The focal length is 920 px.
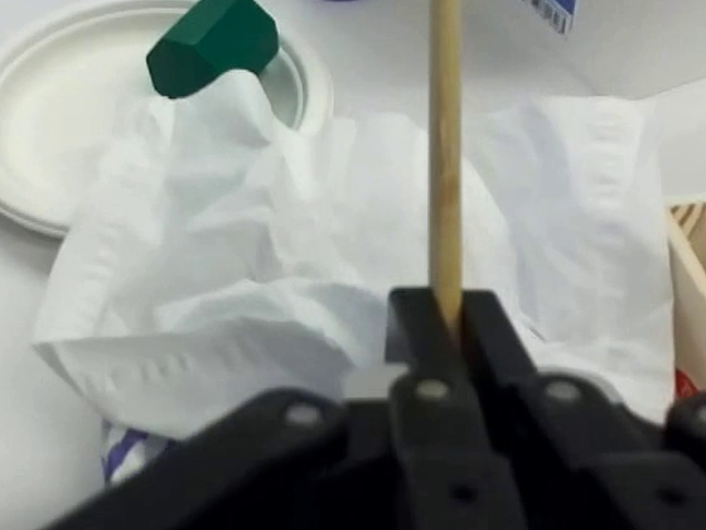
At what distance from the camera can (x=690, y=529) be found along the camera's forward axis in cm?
9.6

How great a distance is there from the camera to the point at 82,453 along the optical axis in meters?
0.28

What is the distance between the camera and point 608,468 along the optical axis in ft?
0.35

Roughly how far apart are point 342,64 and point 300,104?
49 millimetres

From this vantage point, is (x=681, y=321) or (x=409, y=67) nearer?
(x=681, y=321)

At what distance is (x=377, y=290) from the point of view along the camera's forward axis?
0.679 feet

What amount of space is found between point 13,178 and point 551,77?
230 mm

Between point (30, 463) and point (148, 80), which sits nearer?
point (30, 463)

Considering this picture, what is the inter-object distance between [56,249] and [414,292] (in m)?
0.20

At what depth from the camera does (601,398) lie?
0.13 metres

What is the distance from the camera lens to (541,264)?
0.785 ft

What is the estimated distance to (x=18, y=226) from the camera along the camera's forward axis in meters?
0.34

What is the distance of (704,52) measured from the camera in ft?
1.30

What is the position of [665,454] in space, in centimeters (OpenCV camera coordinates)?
(3.6, 2.2, 11.0)

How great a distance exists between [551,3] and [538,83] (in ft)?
0.12

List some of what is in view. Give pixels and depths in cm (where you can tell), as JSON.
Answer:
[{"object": "plate", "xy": [25, 126], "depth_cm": 36.7}, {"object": "chopstick", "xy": [445, 68]}]

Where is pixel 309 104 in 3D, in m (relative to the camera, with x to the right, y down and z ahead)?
(-0.018, -0.064, 0.366)

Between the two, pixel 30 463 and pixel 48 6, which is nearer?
pixel 30 463
